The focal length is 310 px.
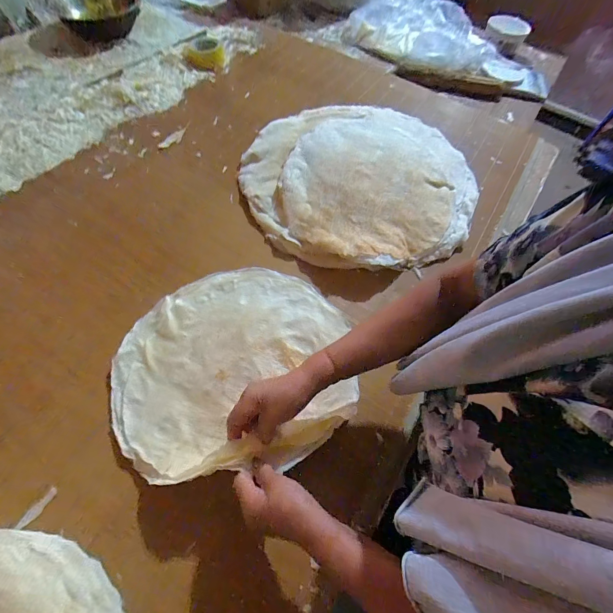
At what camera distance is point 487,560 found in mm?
182

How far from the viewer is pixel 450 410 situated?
0.281m

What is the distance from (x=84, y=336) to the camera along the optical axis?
0.521 m

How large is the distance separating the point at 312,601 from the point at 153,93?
1.120 metres

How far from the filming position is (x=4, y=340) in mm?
496

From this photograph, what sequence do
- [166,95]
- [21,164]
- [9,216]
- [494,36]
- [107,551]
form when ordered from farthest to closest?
[494,36]
[166,95]
[21,164]
[9,216]
[107,551]

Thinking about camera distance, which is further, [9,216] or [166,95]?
[166,95]

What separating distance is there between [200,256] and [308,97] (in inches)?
26.06

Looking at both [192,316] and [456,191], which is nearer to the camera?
[192,316]

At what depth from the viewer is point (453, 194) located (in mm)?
668

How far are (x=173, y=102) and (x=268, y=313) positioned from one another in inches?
27.87

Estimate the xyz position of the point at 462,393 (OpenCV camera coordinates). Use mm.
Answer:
(137, 76, 270)

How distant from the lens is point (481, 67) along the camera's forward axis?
1.014 metres

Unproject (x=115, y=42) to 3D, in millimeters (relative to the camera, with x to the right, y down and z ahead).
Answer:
(-611, -846, 991)

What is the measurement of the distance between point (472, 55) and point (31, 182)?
131.6 cm

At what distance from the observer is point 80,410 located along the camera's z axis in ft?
1.543

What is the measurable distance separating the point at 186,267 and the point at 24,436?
346 millimetres

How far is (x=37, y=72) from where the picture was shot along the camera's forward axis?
0.853 metres

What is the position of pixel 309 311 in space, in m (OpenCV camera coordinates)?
(0.005, 0.008, 0.547)

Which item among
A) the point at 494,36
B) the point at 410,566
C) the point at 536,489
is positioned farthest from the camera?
the point at 494,36

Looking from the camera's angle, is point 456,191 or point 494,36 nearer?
point 456,191

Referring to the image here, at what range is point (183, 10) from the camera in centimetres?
116.1

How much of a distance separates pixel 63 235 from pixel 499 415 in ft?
2.475
